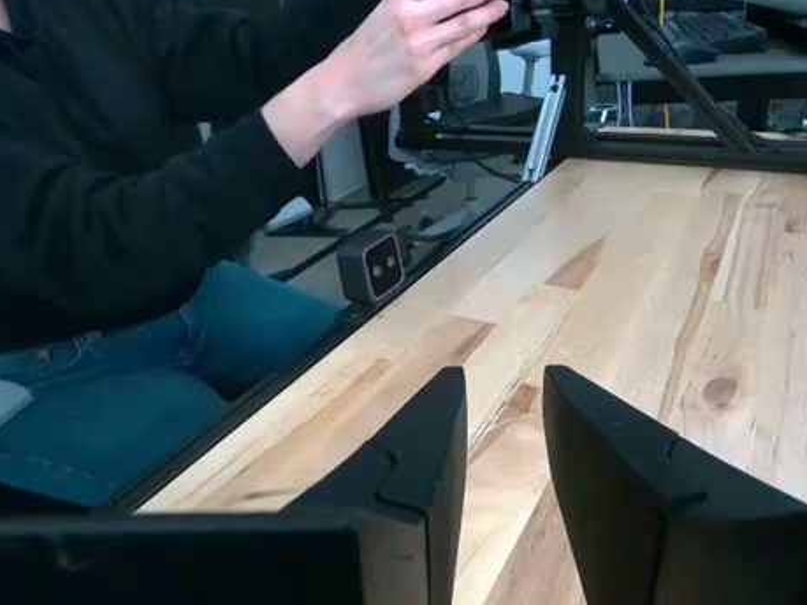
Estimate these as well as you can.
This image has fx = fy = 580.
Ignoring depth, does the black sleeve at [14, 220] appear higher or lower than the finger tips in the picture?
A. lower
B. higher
B
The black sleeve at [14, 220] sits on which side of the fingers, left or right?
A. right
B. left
B
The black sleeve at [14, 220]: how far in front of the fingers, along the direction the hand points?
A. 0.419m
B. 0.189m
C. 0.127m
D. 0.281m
D
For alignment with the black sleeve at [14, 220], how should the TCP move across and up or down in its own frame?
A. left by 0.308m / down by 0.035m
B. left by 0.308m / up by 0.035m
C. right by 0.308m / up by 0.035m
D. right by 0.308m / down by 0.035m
A
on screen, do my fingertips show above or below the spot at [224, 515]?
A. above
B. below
A
